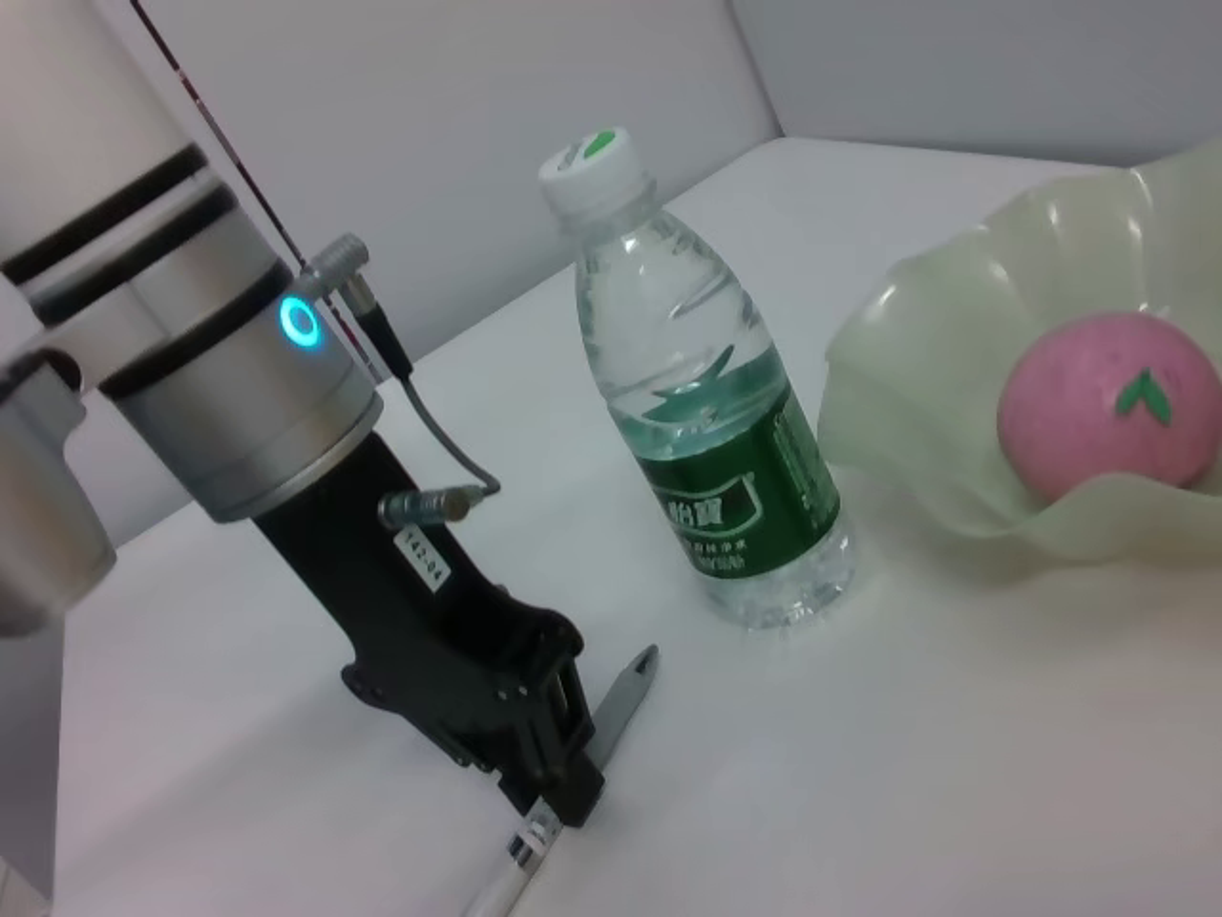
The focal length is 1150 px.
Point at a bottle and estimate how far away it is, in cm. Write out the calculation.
Position in the image: (680, 352)
Opposite edges: (574, 143), (811, 616)
Apparent span = √((811 − 574)² + (616 − 143)²) = 529 px
Real span ≈ 18.2 cm
Depth = focal length × real span / apparent span = 1150 × 18.2 / 529 = 39.6 cm
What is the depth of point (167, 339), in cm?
28.4
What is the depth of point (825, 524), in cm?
40.0
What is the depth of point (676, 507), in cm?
39.5
